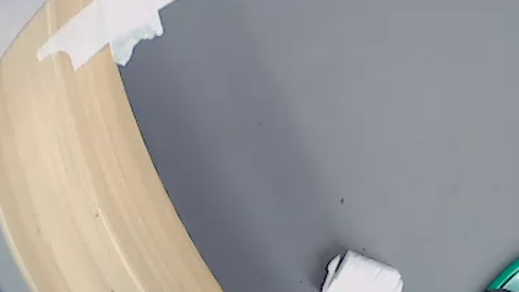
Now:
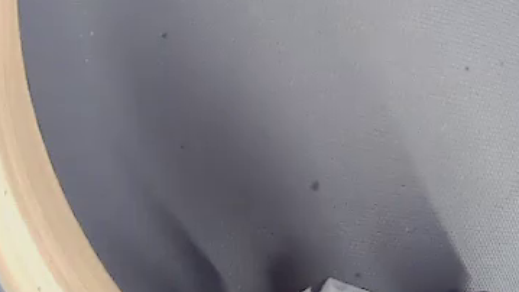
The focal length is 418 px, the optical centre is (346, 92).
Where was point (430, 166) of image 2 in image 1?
[400, 190]
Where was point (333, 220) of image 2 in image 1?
[351, 218]
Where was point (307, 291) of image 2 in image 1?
[337, 257]
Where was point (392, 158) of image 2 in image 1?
[381, 186]
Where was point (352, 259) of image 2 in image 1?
[361, 240]
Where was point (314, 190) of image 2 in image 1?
[341, 203]
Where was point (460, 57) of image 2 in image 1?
[415, 134]
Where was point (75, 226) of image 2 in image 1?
[180, 235]
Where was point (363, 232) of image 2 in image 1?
[367, 224]
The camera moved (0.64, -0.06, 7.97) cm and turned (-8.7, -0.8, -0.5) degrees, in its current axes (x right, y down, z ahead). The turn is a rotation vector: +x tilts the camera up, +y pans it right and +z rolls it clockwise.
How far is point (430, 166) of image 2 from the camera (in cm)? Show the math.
In image 1: (400, 190)
Lens distortion: small
With the camera's turn undone = (400, 190) rotated by (8.7, 0.8, 0.5) degrees = (404, 125)
Shift in y = 125 - 166 = -41 px
Pixels from centre = 125 - 92 = 33 px
Depth = (focal length * move down - pixels from centre * move ahead) / shift = (418 * (-0.06) - 33 * 7.97) / (-41) = (-25.08 - 263.01) / (-41) = -288.09 / (-41) = 7.0 cm
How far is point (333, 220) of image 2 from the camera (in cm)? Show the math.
In image 1: (351, 218)
Lens distortion: too large to triangulate
Depth ~ 7.9 cm
